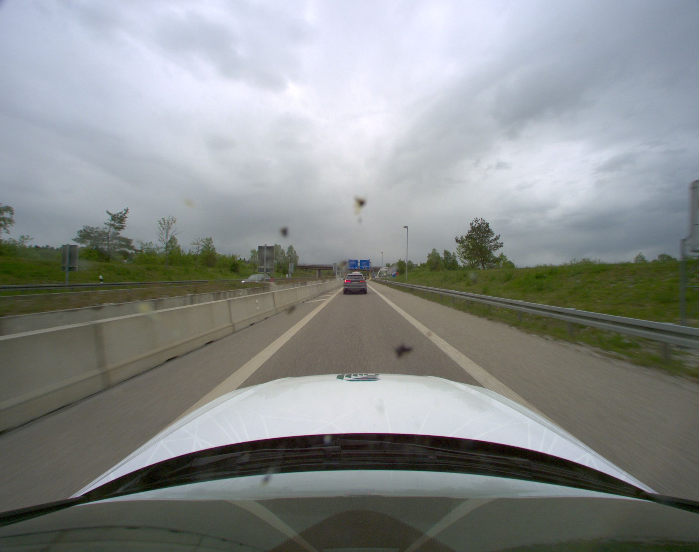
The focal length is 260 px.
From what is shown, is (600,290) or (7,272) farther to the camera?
(7,272)

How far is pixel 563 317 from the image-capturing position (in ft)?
20.6

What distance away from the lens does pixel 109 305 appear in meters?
6.61

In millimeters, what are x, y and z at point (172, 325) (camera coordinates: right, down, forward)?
(-3452, 966, 4970)

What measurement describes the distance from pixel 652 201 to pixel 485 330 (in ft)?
16.5

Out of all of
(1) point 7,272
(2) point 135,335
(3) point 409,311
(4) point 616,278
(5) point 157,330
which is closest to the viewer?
(2) point 135,335

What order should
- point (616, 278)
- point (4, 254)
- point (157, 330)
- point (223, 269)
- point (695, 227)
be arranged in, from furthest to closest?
point (223, 269), point (4, 254), point (616, 278), point (695, 227), point (157, 330)

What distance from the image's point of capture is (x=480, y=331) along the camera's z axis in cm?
696

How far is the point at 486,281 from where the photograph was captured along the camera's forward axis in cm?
2230

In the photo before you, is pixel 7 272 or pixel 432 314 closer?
pixel 432 314

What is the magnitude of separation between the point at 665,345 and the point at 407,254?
150ft

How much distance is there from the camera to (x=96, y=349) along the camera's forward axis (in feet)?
11.5

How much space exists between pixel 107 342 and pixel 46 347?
2.38 ft

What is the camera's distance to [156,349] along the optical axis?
4.51m

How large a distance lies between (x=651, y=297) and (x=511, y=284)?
807 cm

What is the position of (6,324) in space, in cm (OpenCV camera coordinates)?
(-614, 88, 461)

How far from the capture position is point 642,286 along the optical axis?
1036 cm

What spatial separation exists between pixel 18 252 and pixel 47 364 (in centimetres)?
3603

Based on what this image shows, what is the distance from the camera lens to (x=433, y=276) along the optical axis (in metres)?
40.8

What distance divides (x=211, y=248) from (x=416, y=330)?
235 feet

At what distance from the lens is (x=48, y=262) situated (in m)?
23.6

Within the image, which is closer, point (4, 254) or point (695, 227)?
point (695, 227)

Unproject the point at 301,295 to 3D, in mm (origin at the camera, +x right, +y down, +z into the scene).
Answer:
(-3061, 1177, 15016)
